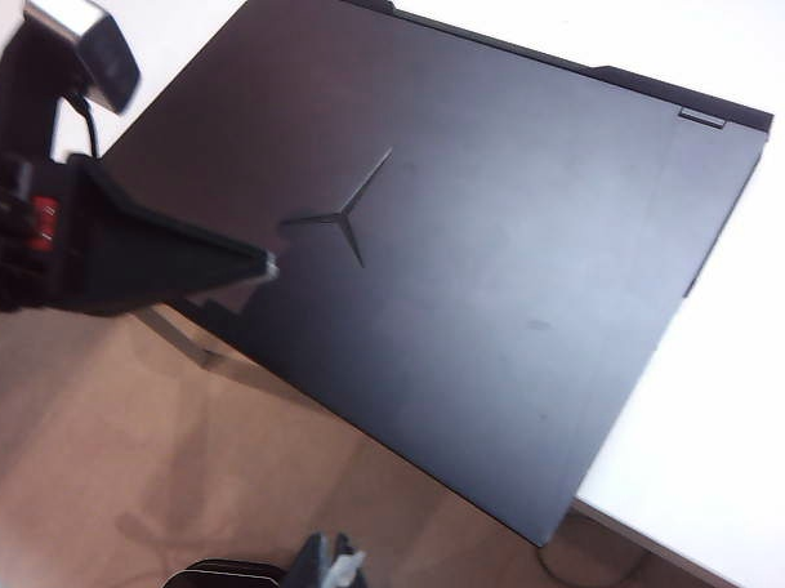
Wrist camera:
distance gripper fingertips→the logo at <346, 219>?
[1] 48.7 cm
[2] 26.0 cm
2
Would the gripper have to move left or right to meet the whole lid at <474, 272>?
[1] left
[2] right
2
Advance the TCP 30 cm along its approach direction: would it remain short of the whole lid at <474, 272>?
[1] No
[2] Yes
1
